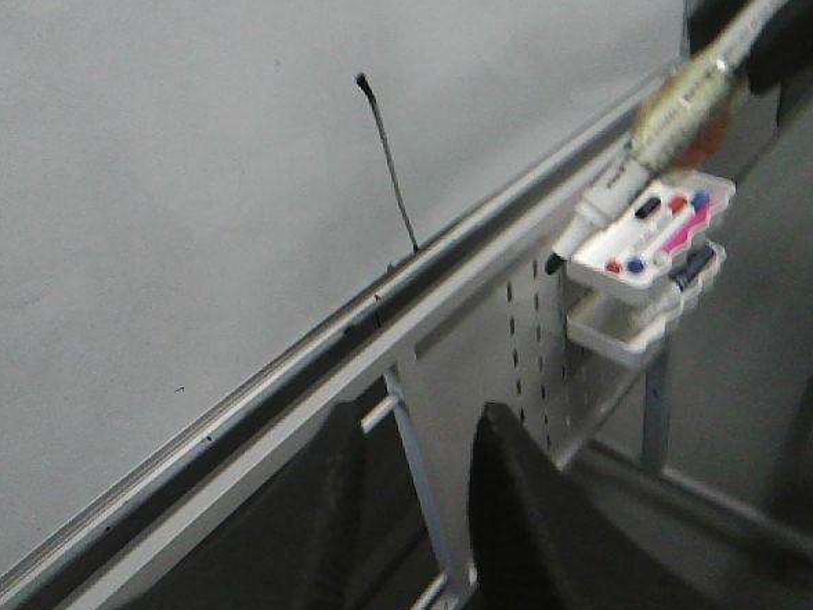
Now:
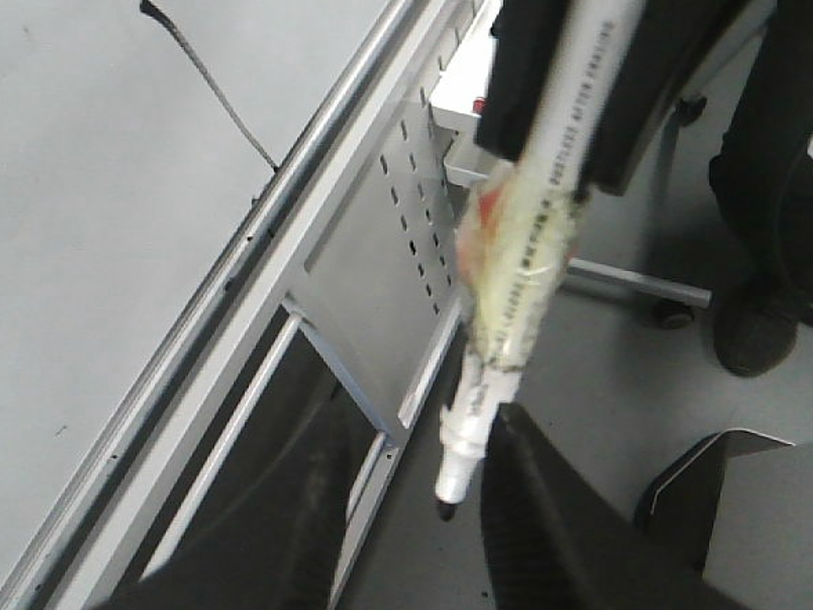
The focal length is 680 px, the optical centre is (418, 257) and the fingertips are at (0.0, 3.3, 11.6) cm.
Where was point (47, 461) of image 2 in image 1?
[161, 410]
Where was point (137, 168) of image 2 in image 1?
[312, 191]
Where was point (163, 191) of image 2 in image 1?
[325, 220]
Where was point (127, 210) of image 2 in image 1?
[295, 222]
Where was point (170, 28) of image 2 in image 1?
[372, 102]
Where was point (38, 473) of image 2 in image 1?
[150, 417]
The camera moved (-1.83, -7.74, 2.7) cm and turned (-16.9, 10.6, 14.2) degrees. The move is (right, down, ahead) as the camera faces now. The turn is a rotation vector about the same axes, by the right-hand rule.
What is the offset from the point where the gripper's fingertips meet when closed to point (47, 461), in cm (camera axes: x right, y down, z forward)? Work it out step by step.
Match in image 1: (161, 410)
Lens distortion: small
With the camera's turn undone = (161, 410) rotated by (16.9, -10.6, -14.2) degrees = (43, 290)
Shift in y = 290 − 461 = -171 px
Pixels from centre = 290 − 257 = 33 px
Depth = (focal length × move down − pixels from centre × move ahead) / shift = (680 × (-7.74) − 33 × 2.7) / (-171) = (-5263.2 − 89.1) / (-171) = -5352.3 / (-171) = 31.3 cm
Right of the camera ≈ -16.9 cm
Down from the camera ≈ 9.3 cm
Offset = (right, down, depth) − fingertips = (-16.9, 9.3, 31.3) − (0.0, 3.3, 11.6) = (-16.9, 6.0, 19.7) cm
Between the fingers? no
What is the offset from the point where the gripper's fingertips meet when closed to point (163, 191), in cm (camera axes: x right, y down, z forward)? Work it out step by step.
Match in image 1: (325, 220)
Lens distortion: small
With the camera's turn undone = (325, 220) rotated by (16.9, -10.6, -14.2) degrees = (149, 48)
Shift in y = 48 − 191 = -143 px
Pixels from centre = 48 − 257 = -209 px
Depth = (focal length × move down − pixels from centre × move ahead) / shift = (680 × (-7.74) − (-209) × 2.7) / (-143) = (-5263.2 − (-564.3)) / (-143) = -4698.9 / (-143) = 32.9 cm
Right of the camera = (x − centre x) × depth / focal length = (163 − 418) × 32.9 / 680 = -12.3 cm
Down from the camera = (y − centre y) × depth / focal length = (191 − 257) × 32.9 / 680 = -3.2 cm
Offset = (right, down, depth) − fingertips = (-12.3, -3.2, 32.9) − (0.0, 3.3, 11.6) = (-12.3, -6.5, 21.3) cm
Between the fingers? no
